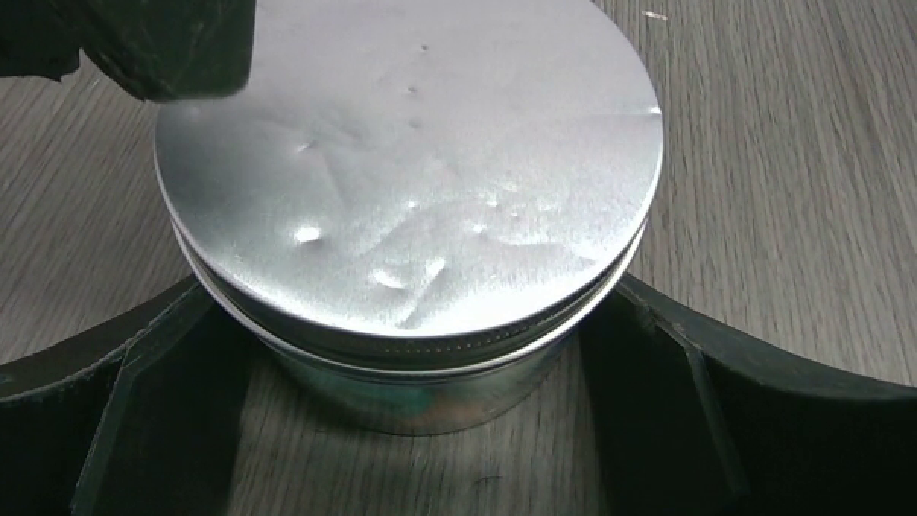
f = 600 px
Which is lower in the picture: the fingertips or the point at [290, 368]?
The point at [290, 368].
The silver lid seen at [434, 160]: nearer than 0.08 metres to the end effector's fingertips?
Yep.
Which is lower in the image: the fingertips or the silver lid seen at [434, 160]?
The fingertips.
